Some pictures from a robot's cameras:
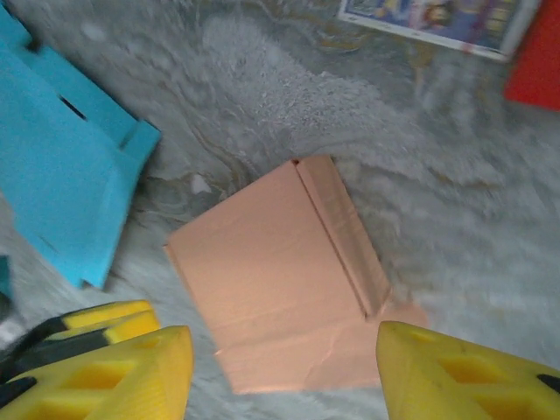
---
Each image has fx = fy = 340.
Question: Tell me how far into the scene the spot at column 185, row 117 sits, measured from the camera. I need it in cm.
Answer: 28.9 cm.

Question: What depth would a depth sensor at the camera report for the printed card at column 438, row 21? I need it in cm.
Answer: 16.4 cm.

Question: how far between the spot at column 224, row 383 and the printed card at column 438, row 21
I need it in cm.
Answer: 37.0 cm.

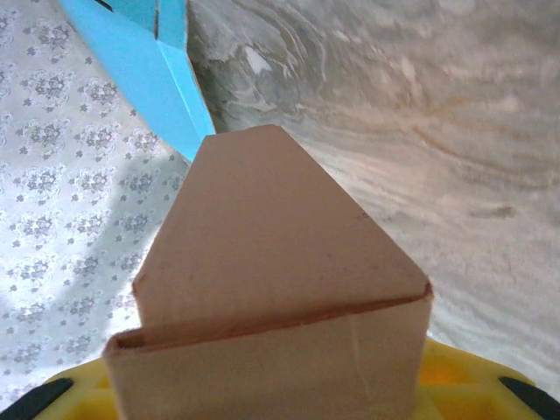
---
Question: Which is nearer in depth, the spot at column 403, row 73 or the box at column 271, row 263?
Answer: The box at column 271, row 263.

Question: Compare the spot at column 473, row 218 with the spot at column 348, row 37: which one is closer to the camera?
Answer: The spot at column 348, row 37.

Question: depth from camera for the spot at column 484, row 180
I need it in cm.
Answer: 13.5 cm.

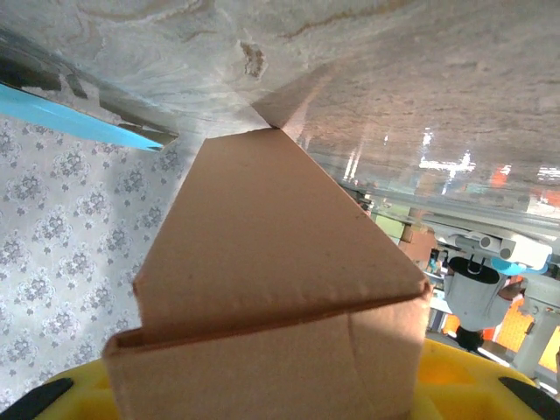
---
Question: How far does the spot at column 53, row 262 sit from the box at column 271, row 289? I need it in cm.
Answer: 78.0 cm.

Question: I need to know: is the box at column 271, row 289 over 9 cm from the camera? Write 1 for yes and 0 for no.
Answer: 0

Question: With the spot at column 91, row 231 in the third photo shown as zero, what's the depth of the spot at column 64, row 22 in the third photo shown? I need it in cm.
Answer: -58.6 cm.

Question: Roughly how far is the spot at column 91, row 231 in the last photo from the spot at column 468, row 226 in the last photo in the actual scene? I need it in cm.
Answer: 68.0 cm.

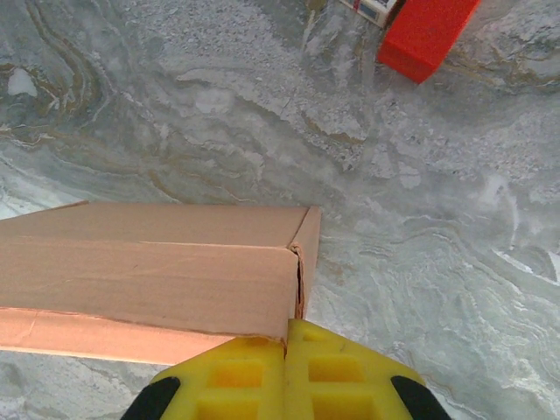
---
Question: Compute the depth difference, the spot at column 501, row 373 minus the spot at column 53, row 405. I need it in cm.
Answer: -5.0 cm.

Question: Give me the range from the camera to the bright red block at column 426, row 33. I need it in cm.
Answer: 16.0 cm.

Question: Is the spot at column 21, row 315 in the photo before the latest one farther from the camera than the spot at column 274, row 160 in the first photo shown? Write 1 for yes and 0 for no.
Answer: 1

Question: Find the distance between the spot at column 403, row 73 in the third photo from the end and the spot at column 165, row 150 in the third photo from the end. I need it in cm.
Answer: 67.0 cm.

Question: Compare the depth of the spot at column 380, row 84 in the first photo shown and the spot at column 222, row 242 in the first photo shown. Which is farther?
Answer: The spot at column 222, row 242 in the first photo shown.

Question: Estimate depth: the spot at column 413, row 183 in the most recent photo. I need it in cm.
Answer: 19.8 cm.

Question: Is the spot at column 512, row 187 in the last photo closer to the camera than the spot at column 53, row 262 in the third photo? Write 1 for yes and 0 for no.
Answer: 1

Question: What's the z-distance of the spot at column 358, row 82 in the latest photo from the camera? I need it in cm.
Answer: 19.5 cm.

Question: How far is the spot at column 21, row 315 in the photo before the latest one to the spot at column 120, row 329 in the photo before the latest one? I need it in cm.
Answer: 18.7 cm.

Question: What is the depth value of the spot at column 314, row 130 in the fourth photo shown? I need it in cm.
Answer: 20.2 cm.

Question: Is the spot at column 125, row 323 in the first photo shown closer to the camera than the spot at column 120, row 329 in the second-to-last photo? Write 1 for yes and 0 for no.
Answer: 1

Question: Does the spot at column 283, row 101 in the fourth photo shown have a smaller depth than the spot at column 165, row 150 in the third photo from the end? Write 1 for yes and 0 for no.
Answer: 1

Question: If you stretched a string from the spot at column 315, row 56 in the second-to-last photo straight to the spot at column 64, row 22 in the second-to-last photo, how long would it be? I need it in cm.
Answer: 8.8 cm.

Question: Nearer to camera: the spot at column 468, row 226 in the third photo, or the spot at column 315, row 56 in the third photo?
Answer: The spot at column 315, row 56 in the third photo.

